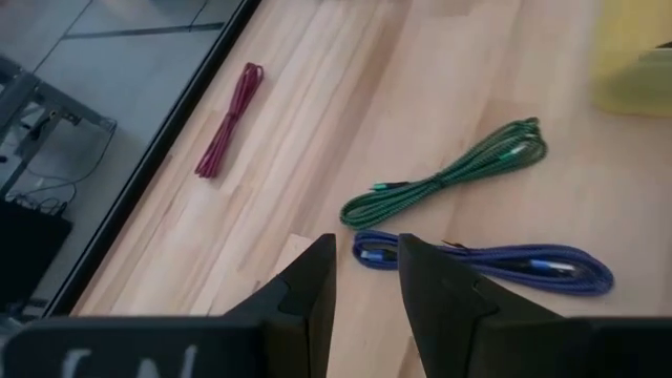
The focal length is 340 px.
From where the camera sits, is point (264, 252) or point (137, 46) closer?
point (264, 252)

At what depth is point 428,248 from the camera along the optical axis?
93 millimetres

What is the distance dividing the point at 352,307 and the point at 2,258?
2.409 metres

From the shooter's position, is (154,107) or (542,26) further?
(154,107)

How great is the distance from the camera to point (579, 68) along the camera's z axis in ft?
0.890

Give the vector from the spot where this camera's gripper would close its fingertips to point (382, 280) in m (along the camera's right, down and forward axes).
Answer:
(0.024, 0.050, 0.155)

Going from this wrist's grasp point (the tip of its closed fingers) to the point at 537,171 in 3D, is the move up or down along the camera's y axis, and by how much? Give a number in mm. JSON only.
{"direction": "up", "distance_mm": 34}

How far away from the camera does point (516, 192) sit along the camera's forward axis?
25.0 centimetres

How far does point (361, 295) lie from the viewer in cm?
26.6

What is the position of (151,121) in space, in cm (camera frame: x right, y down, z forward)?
(-130.7, -49.6, 235.9)

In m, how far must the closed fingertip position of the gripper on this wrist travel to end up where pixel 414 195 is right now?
0.171

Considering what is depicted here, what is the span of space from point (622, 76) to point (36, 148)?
122.13 inches

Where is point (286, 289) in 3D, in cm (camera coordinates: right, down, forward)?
(-1.1, 2.0, 6.9)

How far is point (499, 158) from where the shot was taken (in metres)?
0.251

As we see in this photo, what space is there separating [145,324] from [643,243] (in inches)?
10.57

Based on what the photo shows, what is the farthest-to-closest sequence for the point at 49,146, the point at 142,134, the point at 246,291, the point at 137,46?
the point at 137,46, the point at 49,146, the point at 142,134, the point at 246,291

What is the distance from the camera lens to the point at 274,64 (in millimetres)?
451

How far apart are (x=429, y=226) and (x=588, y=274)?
4.11 inches

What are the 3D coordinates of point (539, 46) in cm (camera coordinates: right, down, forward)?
(17.6, -12.8, 29.6)

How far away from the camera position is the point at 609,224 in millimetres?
217

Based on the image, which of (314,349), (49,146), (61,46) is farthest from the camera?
(61,46)

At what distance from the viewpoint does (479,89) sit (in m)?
0.302

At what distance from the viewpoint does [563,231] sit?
0.227 metres

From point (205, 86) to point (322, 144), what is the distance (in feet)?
0.818

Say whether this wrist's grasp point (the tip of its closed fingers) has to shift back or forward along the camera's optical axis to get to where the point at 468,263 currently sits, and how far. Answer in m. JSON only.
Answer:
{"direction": "forward", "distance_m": 0.124}

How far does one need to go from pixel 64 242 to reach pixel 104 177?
46.2cm
